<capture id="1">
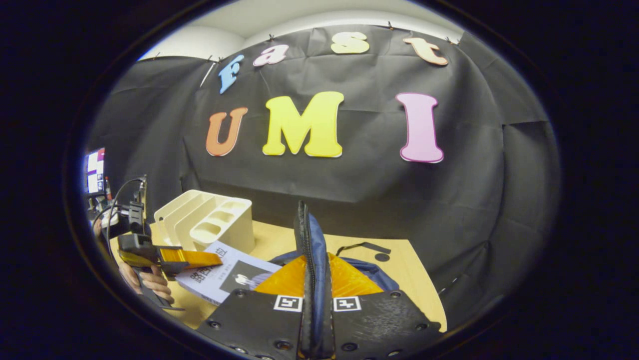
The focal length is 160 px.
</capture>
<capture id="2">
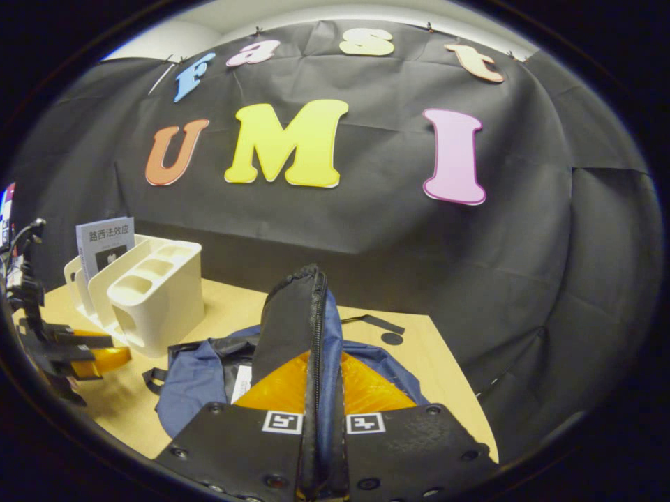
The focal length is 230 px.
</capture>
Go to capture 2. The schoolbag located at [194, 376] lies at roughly 25 cm from the camera.
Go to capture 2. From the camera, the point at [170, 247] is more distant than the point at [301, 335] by 28 cm.
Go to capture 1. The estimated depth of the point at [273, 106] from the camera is 64 cm.
